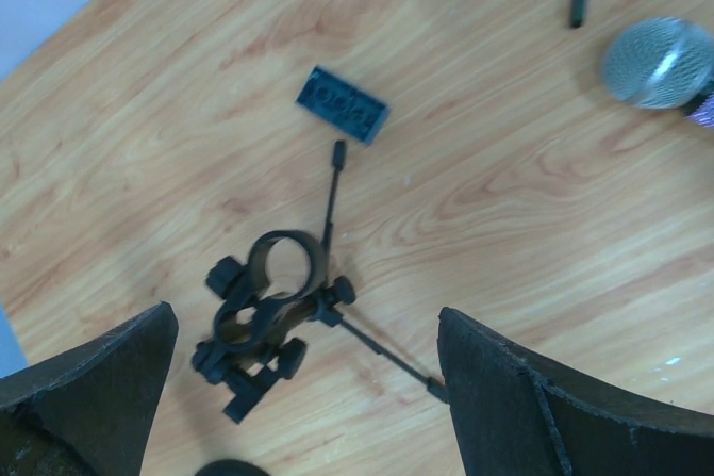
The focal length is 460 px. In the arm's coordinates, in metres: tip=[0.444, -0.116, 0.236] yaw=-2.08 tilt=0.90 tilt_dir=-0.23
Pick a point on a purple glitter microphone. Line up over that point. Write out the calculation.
Purple glitter microphone: pixel (667, 69)
Going straight down, the gripper lands at: (397, 273)
Error right in the image ≈ 0.158 m
Error up in the image ≈ 0.124 m
Image right, in the arm's axes = (cos(yaw), sin(yaw)) = (cos(-2.08), sin(-2.08)) = (-0.487, -0.873)
Image up, in the arm's axes = (-sin(yaw), cos(yaw)) = (0.873, -0.487)
Move = error right · image right + error up · image up = 0.158 · (-0.487, -0.873) + 0.124 · (0.873, -0.487) = (0.031, -0.198) m
New position = tip + move = (0.444, -0.116) + (0.031, -0.198) = (0.475, -0.314) m
Distance to move = √(0.031² + (-0.198)²) = 0.200 m
Lined up already (within 0.02 m)? 0.200 ≥ 0.02, so no
